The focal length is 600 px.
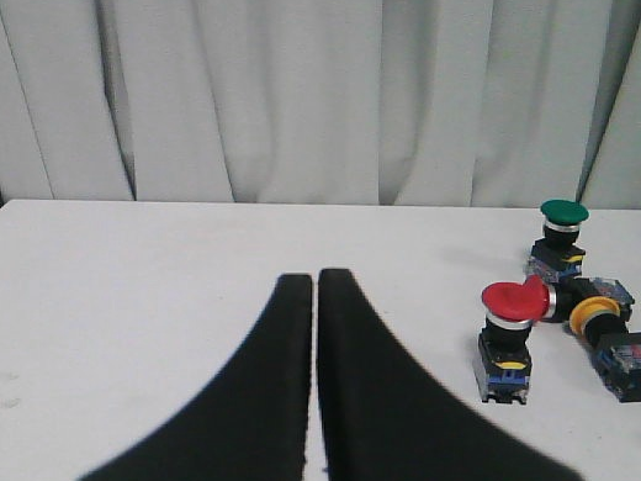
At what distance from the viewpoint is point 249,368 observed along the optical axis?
8.9 centimetres

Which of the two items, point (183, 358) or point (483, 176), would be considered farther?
point (483, 176)

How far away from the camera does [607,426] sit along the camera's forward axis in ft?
1.37

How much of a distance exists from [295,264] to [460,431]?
1.770ft

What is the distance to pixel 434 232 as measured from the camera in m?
0.66

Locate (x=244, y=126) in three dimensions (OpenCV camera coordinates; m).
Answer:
(-0.086, -0.129, 0.678)

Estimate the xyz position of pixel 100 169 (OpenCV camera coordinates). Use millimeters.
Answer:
(-255, -82, 701)

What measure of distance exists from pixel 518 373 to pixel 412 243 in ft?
0.77

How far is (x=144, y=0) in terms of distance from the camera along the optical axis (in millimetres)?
590

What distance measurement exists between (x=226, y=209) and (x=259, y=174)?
2.24 inches

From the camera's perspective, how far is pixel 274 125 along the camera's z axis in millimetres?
676

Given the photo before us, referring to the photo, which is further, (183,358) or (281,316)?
(183,358)

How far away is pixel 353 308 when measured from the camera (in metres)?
0.11

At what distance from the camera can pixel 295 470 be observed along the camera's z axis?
0.207 ft

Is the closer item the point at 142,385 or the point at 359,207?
the point at 142,385

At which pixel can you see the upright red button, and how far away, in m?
[510,304], 0.406 m

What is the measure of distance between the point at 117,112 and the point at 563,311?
1.688ft

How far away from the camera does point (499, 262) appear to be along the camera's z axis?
0.60 m
